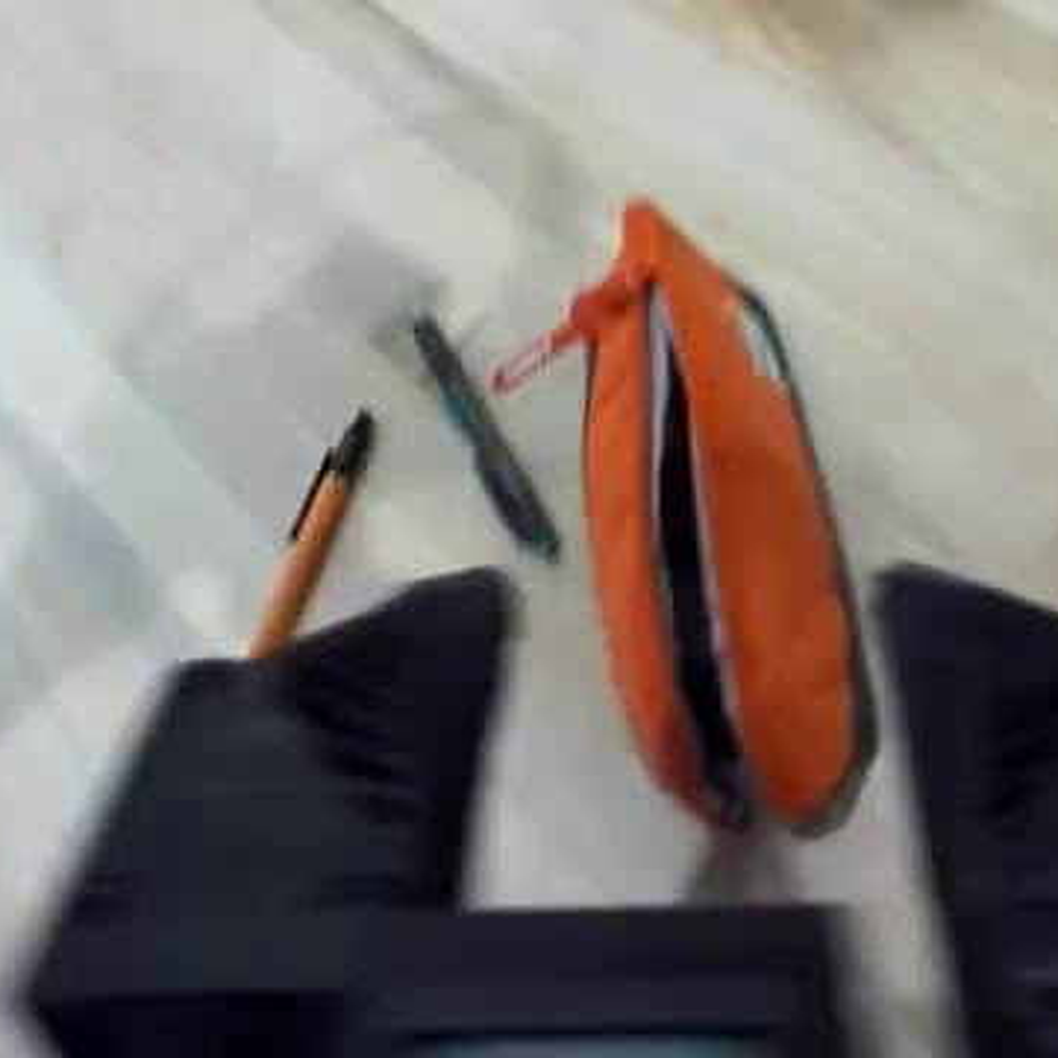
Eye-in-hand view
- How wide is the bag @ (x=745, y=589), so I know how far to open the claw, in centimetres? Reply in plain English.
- To grasp the bag @ (x=745, y=589), the gripper must open about 8.6 cm.
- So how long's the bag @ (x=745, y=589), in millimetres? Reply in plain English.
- The true length of the bag @ (x=745, y=589), not its pixel size, is 203 mm.
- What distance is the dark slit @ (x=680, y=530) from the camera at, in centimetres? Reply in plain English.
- Seen from the camera, the dark slit @ (x=680, y=530) lies at a depth of 32.2 cm.
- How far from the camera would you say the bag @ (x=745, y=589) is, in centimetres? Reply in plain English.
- The camera is separated from the bag @ (x=745, y=589) by 33.2 cm.
